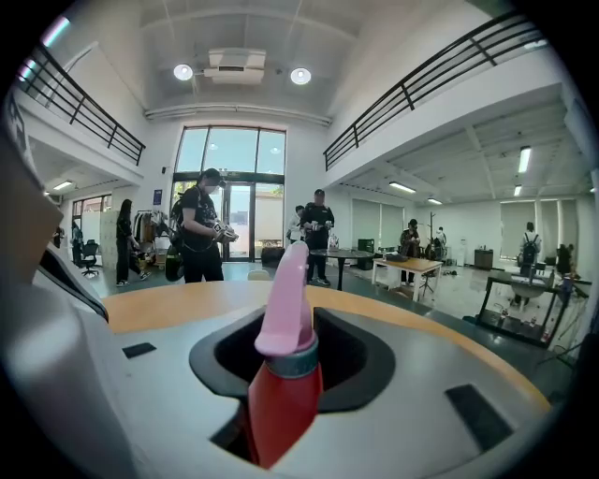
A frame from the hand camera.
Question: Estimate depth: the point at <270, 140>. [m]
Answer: 3.534 meters

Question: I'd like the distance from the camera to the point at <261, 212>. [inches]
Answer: 143.6 inches

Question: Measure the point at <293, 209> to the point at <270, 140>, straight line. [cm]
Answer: 214.9 centimeters

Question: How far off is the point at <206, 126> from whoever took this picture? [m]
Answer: 3.022 meters

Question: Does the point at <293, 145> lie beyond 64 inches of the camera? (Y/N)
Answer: Y

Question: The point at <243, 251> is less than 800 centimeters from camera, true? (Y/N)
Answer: Y

